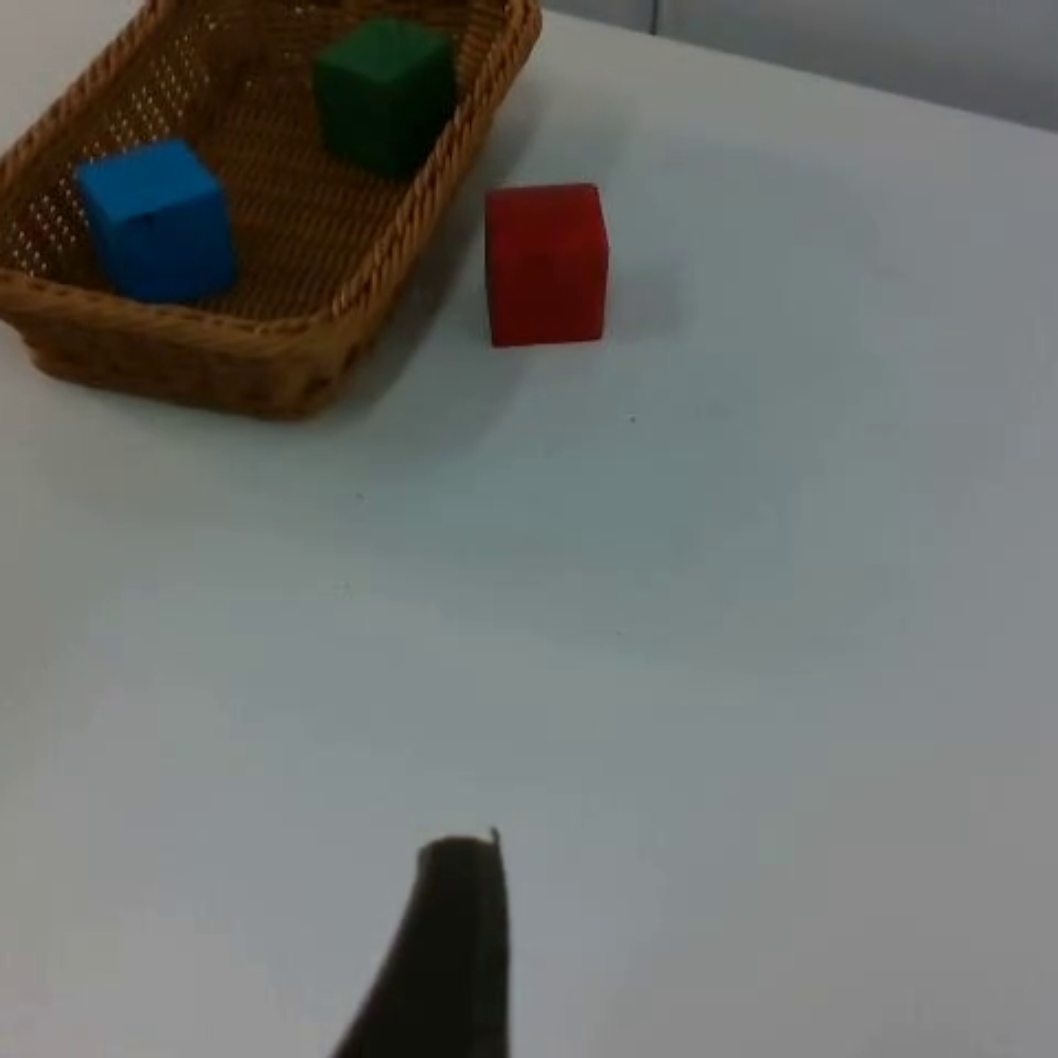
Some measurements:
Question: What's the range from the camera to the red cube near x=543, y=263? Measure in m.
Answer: The camera is 0.56 meters from the red cube near x=543, y=263.

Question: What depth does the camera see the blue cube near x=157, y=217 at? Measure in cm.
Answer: Its depth is about 57 centimeters.

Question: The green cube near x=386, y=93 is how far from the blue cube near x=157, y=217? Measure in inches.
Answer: Just about 5 inches.

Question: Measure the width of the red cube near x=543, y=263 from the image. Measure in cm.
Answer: I'd estimate 5 centimeters.

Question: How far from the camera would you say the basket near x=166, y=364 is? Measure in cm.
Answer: 55 centimeters, roughly.

